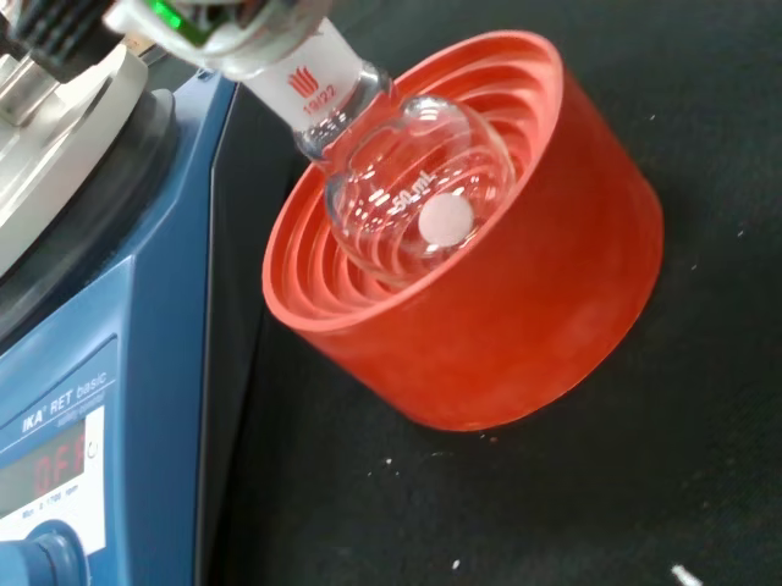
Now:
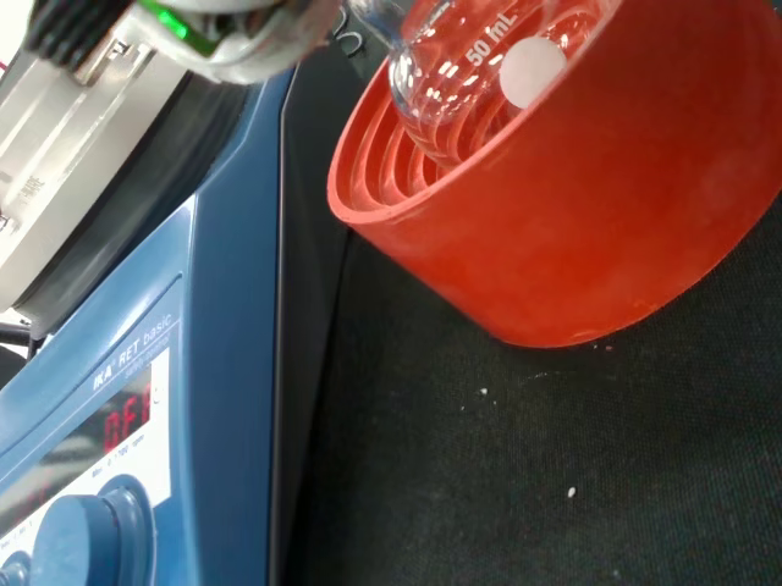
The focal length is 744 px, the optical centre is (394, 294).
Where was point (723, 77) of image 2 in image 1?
[592, 245]
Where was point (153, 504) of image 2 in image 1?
[87, 552]
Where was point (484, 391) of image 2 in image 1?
[388, 461]
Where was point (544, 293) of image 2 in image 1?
[444, 395]
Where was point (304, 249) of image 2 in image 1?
[229, 302]
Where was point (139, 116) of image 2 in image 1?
[76, 168]
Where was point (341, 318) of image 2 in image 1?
[259, 365]
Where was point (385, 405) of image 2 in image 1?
[300, 460]
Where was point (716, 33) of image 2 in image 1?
[589, 212]
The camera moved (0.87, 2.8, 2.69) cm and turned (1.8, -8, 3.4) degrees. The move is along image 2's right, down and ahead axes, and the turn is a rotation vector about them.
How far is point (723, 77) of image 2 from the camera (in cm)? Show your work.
Same point in image 1: (592, 245)
Lens distortion: small
Without the rotation = (592, 245) rotated by (-1.8, 8, -3.4) degrees = (705, 251)
Shift in y = 251 - 77 = 174 px
Pixels from centre = 251 - 294 = -43 px
Depth = (focal length * move down - pixels from centre * move ahead) / shift = (744 * 2.8 - (-43) * 2.69) / 174 = (2083.2 - (-115.67)) / 174 = 2198.87 / 174 = 12.6 cm
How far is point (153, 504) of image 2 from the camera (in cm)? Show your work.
Same point in image 1: (87, 552)
Lens distortion: small
Without the rotation = (87, 552) rotated by (-1.8, 8, -3.4) degrees = (216, 581)
Shift in y = 581 - 504 = 77 px
Pixels from centre = 581 - 294 = 287 px
Depth = (focal length * move down - pixels from centre * move ahead) / shift = (744 * 2.8 - 287 * 2.69) / 77 = (2083.2 - 772.03) / 77 = 1311.17 / 77 = 17.0 cm
